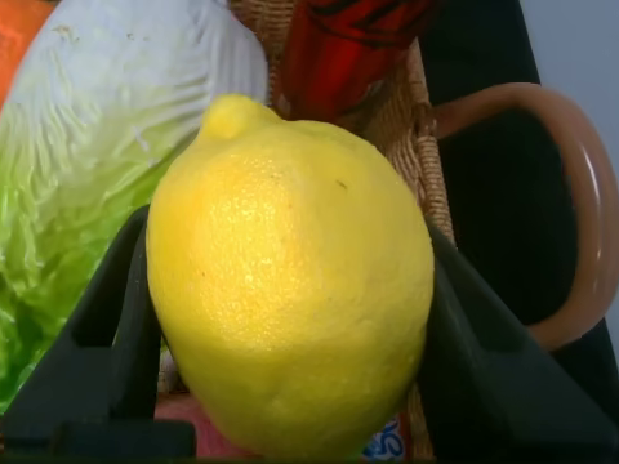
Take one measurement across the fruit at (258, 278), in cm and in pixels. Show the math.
Actual span: about 6.4 cm
Edge pixels: (147, 243), (423, 331)
Span in pixels = sqrt((423 - 147)^2 + (331 - 243)^2) = 290 px
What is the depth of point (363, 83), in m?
0.206
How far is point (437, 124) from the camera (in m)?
0.203
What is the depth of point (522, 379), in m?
0.079
